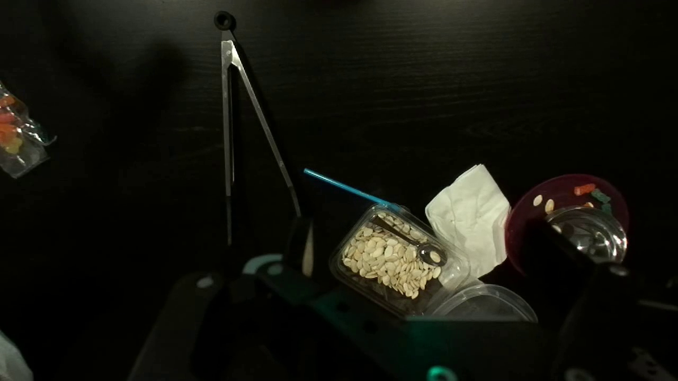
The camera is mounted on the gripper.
Prompt: What's the distance between the point at (486, 101) and the spoon near (411, 240), in inches? Use a full sentence.
Response: distance from the point at (486, 101) to the spoon near (411, 240) is roughly 9.1 in

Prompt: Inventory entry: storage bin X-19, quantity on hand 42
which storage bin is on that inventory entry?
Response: The storage bin is X-19.

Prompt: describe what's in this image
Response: A dark table with a pair of tongs, a clear container of pale seeds with a spoon in it, a straw, a napkin, and a round plate holding a clear cup and a few small pieces of food.

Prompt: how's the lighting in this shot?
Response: Dim, with deep shadows

Prompt: Please report the distance between the lens and the spoon near (411, 240). I need it in inches. Use a full sentence.
Response: The distance from the camera to the spoon near (411, 240) is 23.6 in.

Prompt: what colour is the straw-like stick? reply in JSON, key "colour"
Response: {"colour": "blue"}

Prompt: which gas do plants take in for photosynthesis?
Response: Carbon dioxide

